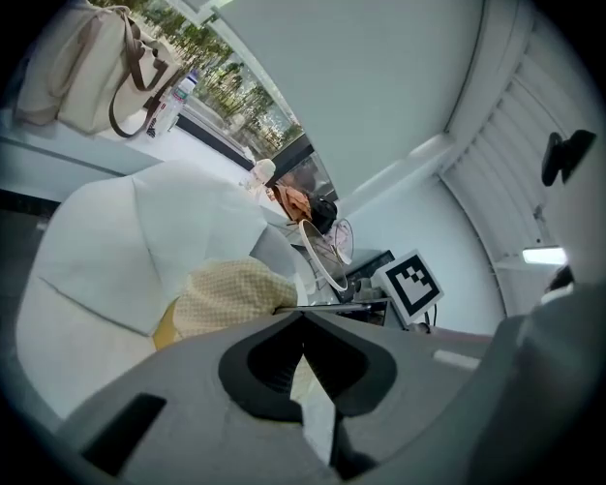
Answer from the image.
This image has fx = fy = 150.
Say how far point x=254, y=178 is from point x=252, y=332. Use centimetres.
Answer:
67.4
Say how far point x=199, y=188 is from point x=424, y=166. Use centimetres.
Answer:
224.1
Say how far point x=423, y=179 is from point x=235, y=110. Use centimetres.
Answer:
287.9
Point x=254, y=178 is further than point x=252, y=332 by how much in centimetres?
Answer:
54.7
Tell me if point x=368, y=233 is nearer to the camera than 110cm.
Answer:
Nope.
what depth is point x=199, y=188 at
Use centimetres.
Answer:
34.3
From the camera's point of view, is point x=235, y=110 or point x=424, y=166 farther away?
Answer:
point x=424, y=166
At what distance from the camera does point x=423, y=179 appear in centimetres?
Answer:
201.0
